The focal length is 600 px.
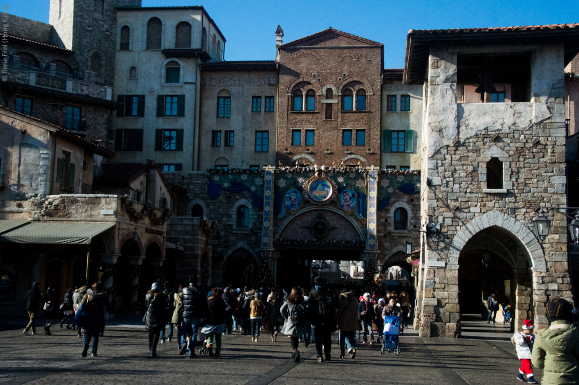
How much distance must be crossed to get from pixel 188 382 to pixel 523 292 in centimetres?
1629

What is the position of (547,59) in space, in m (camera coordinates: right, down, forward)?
(9.05, -4.68, 20.95)

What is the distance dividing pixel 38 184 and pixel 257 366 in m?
15.2

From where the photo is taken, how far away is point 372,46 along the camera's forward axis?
131 feet

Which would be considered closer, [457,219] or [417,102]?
[457,219]

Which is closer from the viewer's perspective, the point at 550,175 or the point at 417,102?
the point at 550,175

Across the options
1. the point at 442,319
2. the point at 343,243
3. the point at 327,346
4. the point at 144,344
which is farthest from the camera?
the point at 343,243

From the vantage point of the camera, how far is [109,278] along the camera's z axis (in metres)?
22.4

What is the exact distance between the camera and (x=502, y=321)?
1168 inches

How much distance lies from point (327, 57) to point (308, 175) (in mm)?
8994

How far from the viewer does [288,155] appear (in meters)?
39.9

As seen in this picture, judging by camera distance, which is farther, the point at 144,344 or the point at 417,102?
the point at 417,102

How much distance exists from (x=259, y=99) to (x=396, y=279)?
3373cm

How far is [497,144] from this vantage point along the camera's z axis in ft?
68.5

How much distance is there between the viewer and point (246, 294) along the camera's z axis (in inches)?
819

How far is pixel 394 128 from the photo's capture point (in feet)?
130

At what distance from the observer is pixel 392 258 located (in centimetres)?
3597

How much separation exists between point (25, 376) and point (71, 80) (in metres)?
31.4

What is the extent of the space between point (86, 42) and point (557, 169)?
33.1 m

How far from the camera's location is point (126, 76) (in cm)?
4219

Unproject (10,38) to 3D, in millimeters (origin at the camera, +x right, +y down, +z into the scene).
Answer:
(-17680, -9782, 37844)

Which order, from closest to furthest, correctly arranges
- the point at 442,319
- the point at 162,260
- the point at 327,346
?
the point at 327,346
the point at 442,319
the point at 162,260

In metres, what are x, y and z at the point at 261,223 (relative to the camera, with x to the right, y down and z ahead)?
(-1.74, 1.95, 37.09)
